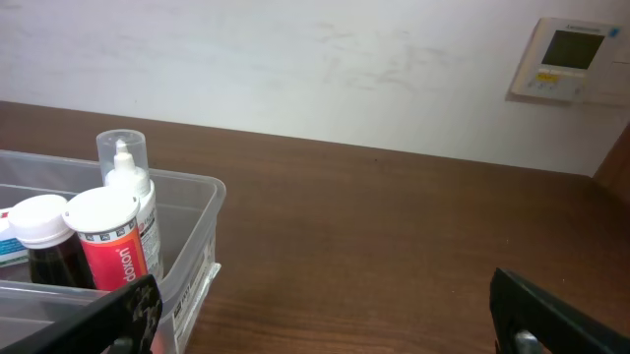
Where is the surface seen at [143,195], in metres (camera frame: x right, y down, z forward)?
(-0.125, 0.014, 0.235)

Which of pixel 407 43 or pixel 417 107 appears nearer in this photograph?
pixel 407 43

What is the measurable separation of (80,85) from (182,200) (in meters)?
0.478

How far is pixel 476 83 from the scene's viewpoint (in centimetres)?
55.5

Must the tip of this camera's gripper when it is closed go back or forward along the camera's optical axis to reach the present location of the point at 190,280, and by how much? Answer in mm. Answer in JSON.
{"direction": "forward", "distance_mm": 124}

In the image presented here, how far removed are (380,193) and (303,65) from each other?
0.260 metres

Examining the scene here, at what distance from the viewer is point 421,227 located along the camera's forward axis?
0.421 m

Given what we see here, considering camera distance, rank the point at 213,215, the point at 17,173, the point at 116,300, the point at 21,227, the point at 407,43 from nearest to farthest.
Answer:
1. the point at 116,300
2. the point at 21,227
3. the point at 213,215
4. the point at 17,173
5. the point at 407,43

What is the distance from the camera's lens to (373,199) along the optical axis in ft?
1.531

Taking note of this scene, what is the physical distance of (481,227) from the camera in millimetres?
437

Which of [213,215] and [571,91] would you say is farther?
[571,91]

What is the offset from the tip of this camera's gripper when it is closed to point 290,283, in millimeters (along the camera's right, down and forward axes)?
(-21, 71, 220)

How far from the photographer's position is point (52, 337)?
0.196 feet

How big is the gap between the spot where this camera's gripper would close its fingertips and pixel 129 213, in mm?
120

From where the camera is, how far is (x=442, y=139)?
24.03 inches

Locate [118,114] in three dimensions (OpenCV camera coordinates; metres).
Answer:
(-0.373, -0.118, 0.611)

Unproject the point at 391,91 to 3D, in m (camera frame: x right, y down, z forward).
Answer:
(0.142, -0.151, 0.572)

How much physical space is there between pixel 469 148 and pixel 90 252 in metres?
0.625

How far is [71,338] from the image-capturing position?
6.1 cm

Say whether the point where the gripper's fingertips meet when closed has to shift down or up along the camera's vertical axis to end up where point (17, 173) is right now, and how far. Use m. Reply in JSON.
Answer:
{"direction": "up", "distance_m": 0.037}

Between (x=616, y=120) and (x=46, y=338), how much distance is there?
31.58 inches

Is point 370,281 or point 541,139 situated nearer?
point 370,281

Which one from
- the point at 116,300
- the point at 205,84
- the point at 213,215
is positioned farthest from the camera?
the point at 205,84

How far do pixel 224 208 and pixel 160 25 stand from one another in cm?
35.1

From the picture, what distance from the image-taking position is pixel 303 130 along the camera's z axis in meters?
0.616

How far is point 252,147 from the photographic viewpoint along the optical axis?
56.4 centimetres

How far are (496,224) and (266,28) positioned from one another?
0.469m
